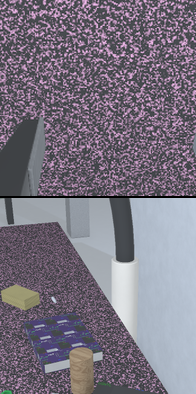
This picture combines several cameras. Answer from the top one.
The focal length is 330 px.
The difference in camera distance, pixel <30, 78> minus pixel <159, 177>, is -11.5 cm.
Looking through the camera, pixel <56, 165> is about 58.8 cm away.
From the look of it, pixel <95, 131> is 54.1 cm from the camera.
